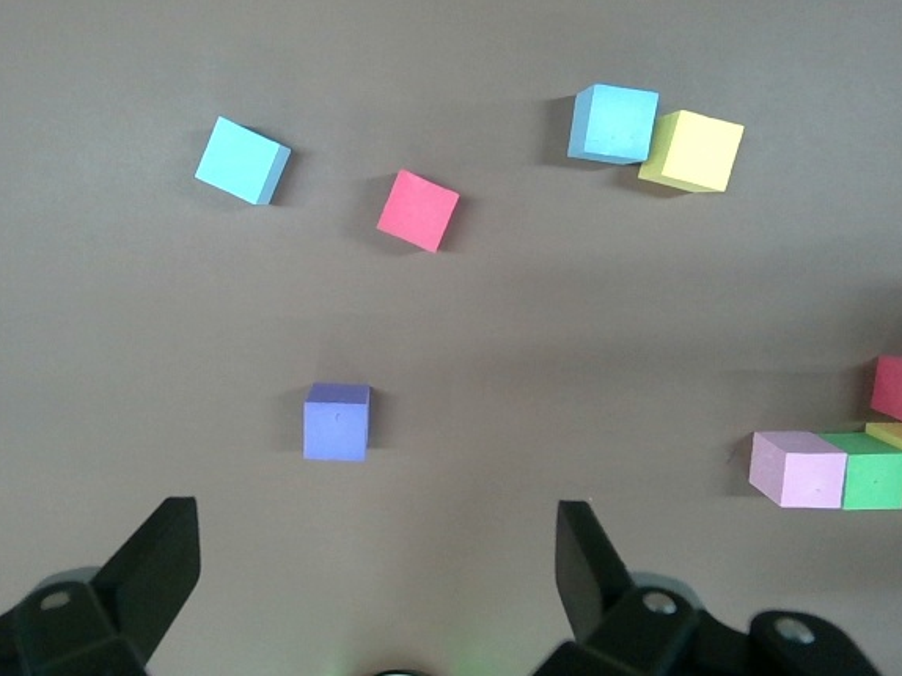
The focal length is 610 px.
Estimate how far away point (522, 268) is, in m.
0.63
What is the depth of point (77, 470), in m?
0.66
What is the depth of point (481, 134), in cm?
60.8
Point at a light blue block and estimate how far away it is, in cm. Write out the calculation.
Position in the image: (241, 164)
Edges: (206, 146), (279, 179)
Apparent size = sqrt((279 - 206)^2 + (179 - 146)^2) = 80 px
Physical size ≈ 7.1 cm
Distance = focal length * physical size / apparent size = 610 * 7.1 / 80 = 54.1 cm
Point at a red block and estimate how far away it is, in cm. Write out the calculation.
Position in the image: (418, 208)
Edges: (389, 199), (447, 223)
Apparent size = sqrt((447 - 389)^2 + (223 - 199)^2) = 63 px
Physical size ≈ 5.7 cm
Distance = focal length * physical size / apparent size = 610 * 5.7 / 63 = 55.2 cm
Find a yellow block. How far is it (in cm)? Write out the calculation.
Position in the image: (695, 148)
Edges: (652, 141), (732, 162)
Apparent size = sqrt((732 - 652)^2 + (162 - 141)^2) = 83 px
Physical size ≈ 7.4 cm
Distance = focal length * physical size / apparent size = 610 * 7.4 / 83 = 54.4 cm
